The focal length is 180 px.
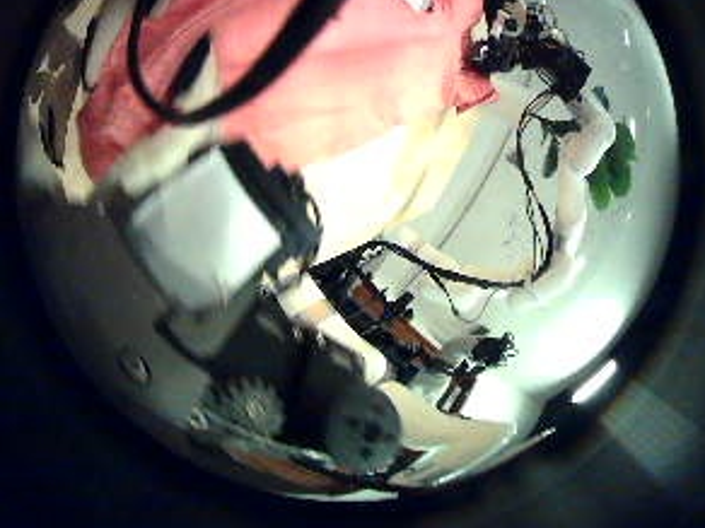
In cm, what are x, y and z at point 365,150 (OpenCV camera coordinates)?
(2.2, -16.8, 24.1)

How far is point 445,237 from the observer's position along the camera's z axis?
1.403m

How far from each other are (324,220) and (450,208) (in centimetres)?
126.3

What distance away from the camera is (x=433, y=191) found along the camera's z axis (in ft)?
2.332

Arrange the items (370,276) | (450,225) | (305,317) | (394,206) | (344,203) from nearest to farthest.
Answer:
1. (344,203)
2. (305,317)
3. (394,206)
4. (370,276)
5. (450,225)

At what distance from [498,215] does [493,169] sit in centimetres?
31.9

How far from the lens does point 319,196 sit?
0.262m

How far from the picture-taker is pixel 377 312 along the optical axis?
75.86 inches

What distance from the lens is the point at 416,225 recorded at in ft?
4.985

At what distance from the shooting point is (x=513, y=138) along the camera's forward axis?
0.735 m

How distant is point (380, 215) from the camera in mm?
483

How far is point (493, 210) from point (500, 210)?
0.171 ft

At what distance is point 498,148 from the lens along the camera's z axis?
0.831 m

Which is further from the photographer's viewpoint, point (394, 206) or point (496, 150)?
point (496, 150)

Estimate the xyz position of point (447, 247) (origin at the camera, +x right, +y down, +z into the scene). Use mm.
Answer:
(755, -79, 1426)

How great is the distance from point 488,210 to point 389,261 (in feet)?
3.307

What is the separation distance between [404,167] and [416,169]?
80 mm

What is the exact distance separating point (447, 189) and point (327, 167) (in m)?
1.288

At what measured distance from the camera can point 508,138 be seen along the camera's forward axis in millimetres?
756

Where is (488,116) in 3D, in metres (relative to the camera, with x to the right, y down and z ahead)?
(0.945, -0.816, 0.746)

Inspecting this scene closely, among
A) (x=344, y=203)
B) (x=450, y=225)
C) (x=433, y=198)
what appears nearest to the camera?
(x=344, y=203)

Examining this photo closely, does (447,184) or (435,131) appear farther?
(447,184)

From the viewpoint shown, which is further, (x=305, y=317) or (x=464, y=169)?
(x=464, y=169)
